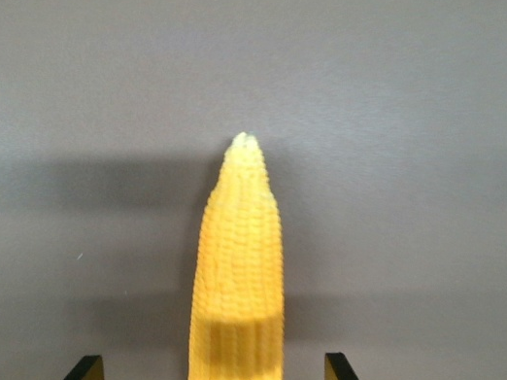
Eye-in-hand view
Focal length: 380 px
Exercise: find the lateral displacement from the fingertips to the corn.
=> 9 millimetres to the right
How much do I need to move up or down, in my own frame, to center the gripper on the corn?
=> 16 millimetres up
